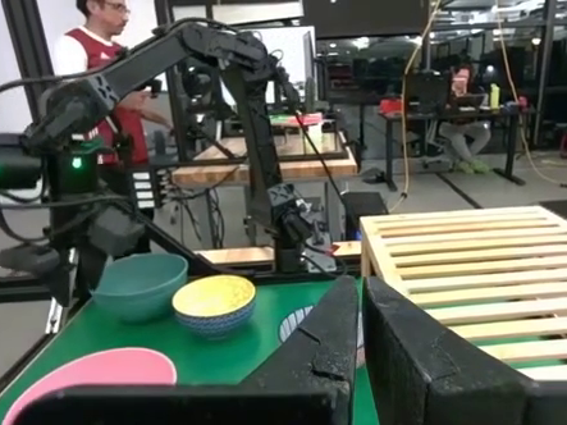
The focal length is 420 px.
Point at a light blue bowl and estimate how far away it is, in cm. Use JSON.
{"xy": [142, 279], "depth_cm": 70.6}
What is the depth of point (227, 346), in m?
0.590
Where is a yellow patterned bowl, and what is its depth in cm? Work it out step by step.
Pixel: (214, 302)
Endpoints: (174, 307), (254, 307)
Size in pixels = 254 - 174 = 80 px
True size ~ 11.7 cm
Depth = focal length * true size / size in pixels = 420 * 11.7 / 80 = 61.4 cm
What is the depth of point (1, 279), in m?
0.795
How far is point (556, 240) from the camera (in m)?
0.460
